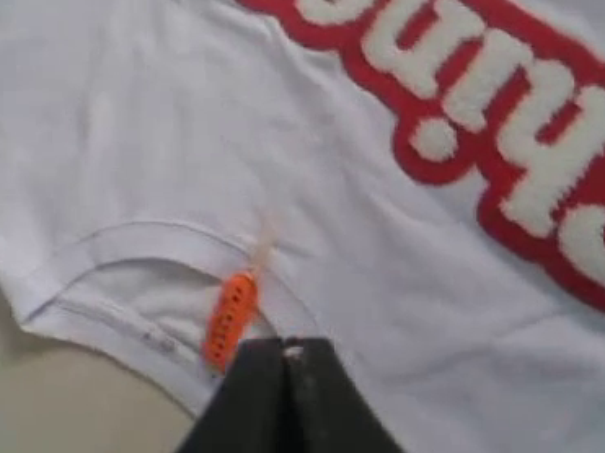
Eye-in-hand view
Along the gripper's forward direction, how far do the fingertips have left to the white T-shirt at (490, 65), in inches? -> around 9.7 inches
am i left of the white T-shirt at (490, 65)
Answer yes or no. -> yes
